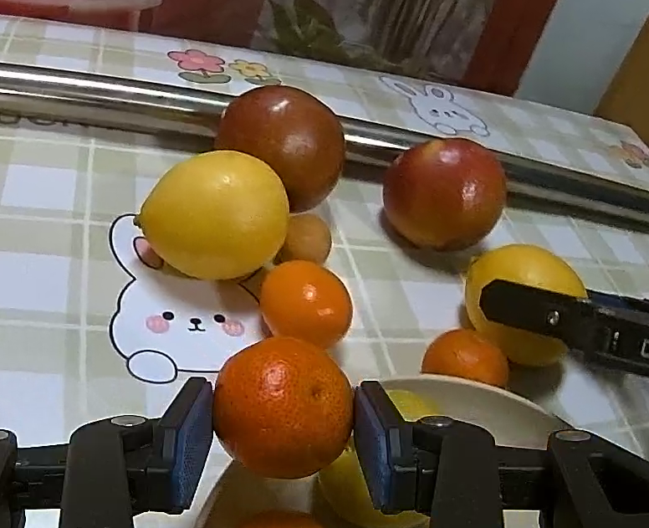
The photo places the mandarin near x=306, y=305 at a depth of two hundred thirty-three millimetres.
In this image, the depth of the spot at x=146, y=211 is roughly two hundred thirty-seven millimetres.
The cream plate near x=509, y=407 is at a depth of two hundred thirty millimetres.
